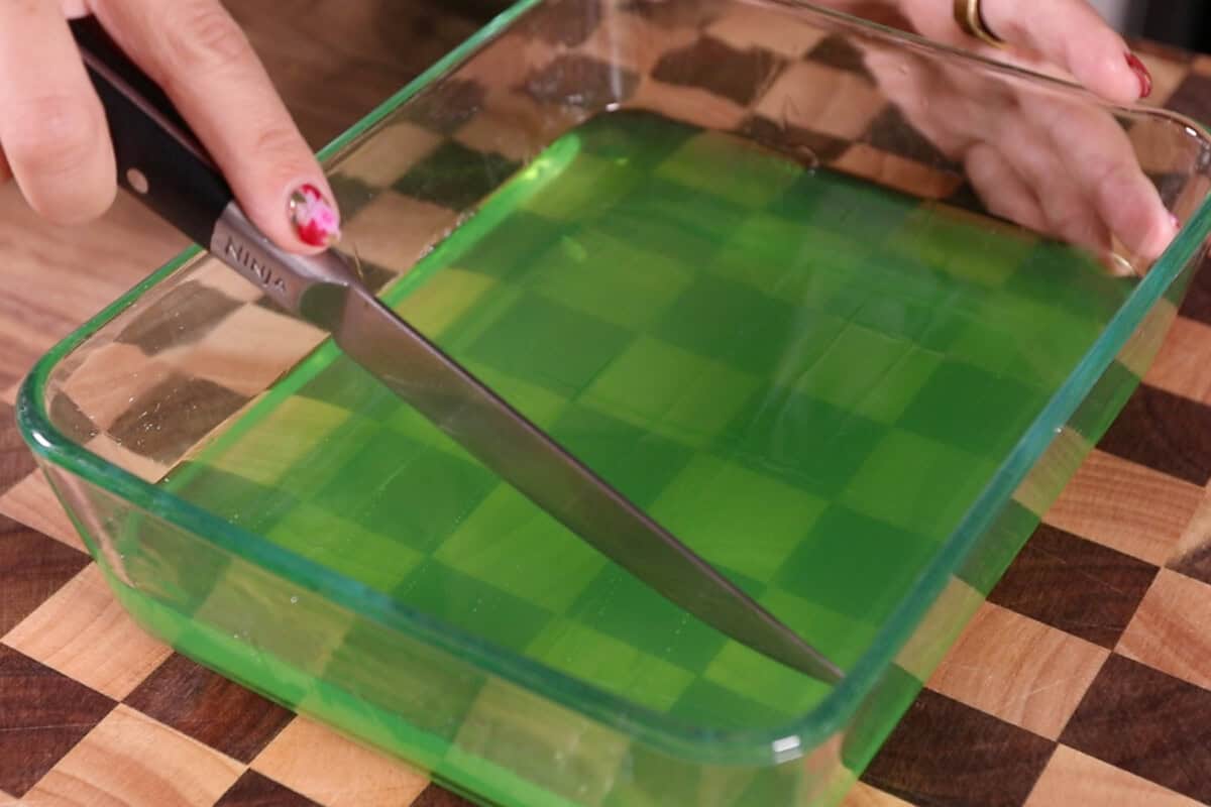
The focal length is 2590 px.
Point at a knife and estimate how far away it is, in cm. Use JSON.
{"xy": [410, 362], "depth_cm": 61.5}
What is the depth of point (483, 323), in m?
0.710
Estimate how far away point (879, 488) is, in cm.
65.5
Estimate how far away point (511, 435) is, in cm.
60.8
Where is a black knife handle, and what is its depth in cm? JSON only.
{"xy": [152, 138], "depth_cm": 59.6}
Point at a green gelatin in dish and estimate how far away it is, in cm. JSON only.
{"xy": [682, 404], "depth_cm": 68.2}
